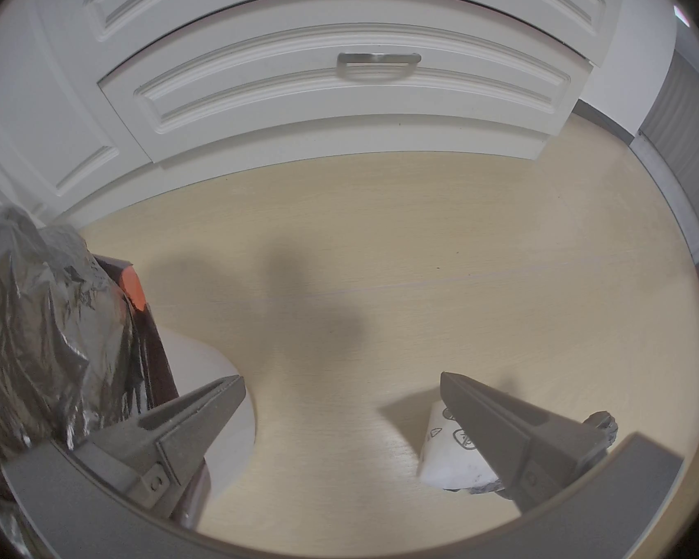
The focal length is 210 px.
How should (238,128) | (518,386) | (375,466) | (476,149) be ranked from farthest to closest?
1. (476,149)
2. (238,128)
3. (518,386)
4. (375,466)

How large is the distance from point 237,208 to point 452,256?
337 mm

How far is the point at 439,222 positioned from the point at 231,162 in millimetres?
371

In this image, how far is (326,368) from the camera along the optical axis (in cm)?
22.1

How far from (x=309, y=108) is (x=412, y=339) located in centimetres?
34.1

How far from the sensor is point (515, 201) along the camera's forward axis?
0.313 metres

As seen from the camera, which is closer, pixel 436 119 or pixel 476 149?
pixel 436 119

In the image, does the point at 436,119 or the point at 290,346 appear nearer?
the point at 290,346

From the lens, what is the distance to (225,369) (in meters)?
0.217

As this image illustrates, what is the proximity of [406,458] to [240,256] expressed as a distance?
0.322m

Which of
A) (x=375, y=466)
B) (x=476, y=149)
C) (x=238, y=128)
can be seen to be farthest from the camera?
(x=476, y=149)

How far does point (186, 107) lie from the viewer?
20.1 cm

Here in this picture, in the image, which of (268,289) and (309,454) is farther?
(268,289)

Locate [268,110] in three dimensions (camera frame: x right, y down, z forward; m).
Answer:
(-0.116, -0.246, 0.243)

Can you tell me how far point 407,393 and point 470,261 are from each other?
18.5cm

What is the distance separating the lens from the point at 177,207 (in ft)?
1.053

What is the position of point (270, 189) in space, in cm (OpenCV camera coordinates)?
(-13.2, -15.1, 32.5)

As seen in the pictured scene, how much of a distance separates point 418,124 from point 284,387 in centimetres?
42.8

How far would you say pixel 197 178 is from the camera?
0.333 m

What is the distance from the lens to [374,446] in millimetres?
188

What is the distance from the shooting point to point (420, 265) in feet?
0.872

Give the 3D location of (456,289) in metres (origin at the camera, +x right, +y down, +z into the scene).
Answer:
(0.134, 0.013, 0.252)

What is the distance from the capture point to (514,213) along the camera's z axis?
30.2 centimetres
